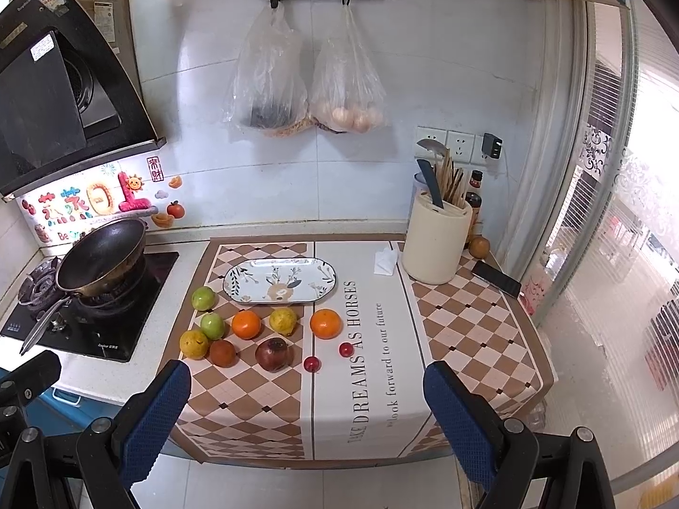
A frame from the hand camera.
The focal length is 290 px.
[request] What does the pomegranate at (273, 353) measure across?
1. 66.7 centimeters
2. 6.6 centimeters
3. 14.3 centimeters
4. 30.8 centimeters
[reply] 2. 6.6 centimeters
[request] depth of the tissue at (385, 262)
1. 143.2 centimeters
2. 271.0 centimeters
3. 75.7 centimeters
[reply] 3. 75.7 centimeters
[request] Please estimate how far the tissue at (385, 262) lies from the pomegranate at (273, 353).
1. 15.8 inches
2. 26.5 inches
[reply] 1. 15.8 inches
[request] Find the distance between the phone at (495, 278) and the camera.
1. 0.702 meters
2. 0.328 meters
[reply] 1. 0.702 meters
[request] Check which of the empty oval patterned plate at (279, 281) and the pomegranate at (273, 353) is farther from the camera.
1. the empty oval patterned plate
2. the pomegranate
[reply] 1. the empty oval patterned plate
